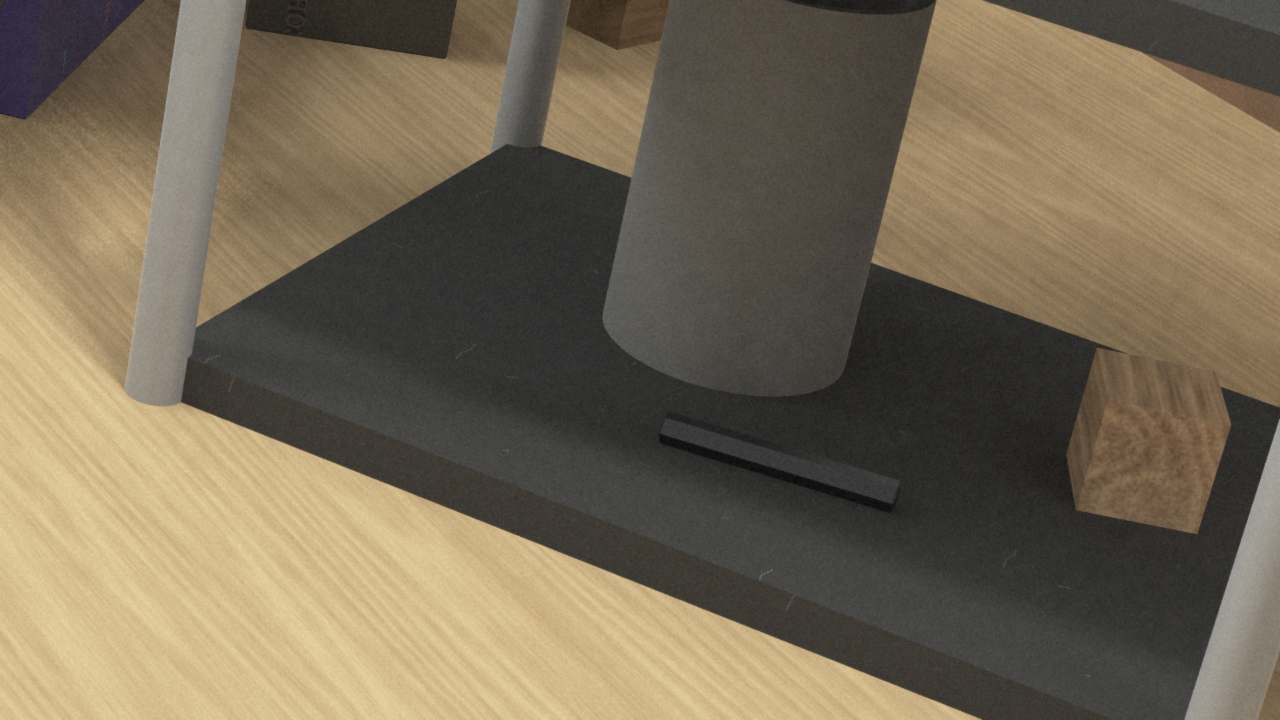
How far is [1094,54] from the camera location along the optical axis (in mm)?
1258

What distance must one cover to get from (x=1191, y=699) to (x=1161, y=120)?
1.624 ft

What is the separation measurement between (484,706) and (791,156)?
0.19 metres

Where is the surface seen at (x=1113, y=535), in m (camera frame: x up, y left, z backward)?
(-0.047, -0.126, -0.843)

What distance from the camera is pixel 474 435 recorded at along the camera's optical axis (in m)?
0.82

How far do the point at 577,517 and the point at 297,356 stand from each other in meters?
0.10

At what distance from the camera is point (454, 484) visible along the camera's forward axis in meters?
0.81

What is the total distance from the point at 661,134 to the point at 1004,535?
5.65 inches

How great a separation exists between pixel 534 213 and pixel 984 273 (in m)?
0.16

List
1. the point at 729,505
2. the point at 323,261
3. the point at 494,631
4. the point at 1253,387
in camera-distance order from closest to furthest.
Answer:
the point at 494,631, the point at 729,505, the point at 323,261, the point at 1253,387

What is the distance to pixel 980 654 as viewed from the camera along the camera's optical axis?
0.77 metres

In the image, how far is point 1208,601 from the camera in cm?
82.0

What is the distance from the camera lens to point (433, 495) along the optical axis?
81.2 cm

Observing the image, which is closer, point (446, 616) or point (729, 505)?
point (446, 616)

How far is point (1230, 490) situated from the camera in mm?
883

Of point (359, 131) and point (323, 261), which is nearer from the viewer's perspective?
point (323, 261)

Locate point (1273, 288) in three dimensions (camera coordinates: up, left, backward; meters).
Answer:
(0.024, -0.213, -1.067)

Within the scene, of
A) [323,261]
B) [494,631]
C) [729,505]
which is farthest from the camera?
[323,261]

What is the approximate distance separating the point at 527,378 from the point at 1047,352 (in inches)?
6.88

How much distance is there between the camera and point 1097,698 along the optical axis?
76.2cm

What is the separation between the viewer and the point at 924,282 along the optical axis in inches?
38.41

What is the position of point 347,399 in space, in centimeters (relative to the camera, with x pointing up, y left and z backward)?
(-1.0, 7.6, -82.6)

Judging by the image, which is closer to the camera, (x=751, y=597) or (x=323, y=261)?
(x=751, y=597)
